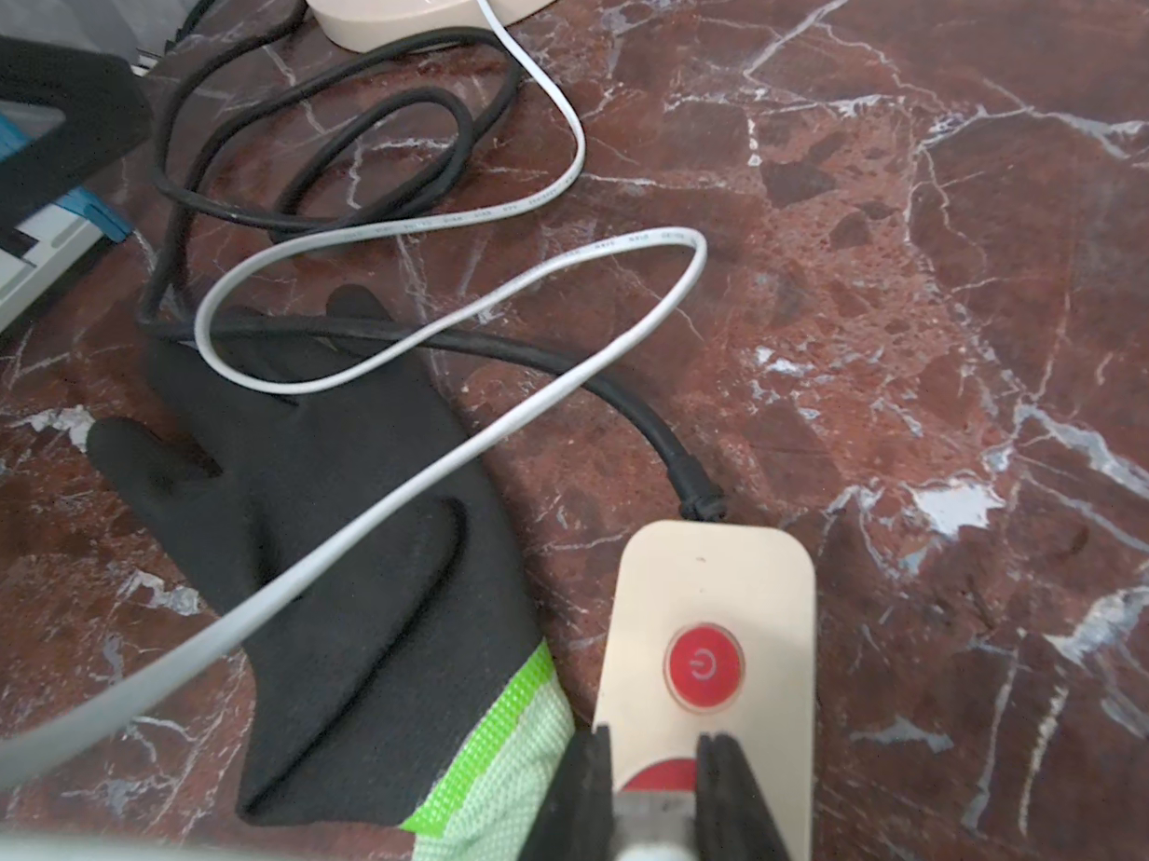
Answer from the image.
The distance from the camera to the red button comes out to 5.3 inches.
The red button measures 0.7 inches across.
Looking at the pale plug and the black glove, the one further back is the black glove.
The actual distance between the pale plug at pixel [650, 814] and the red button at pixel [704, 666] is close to 2.3 inches.
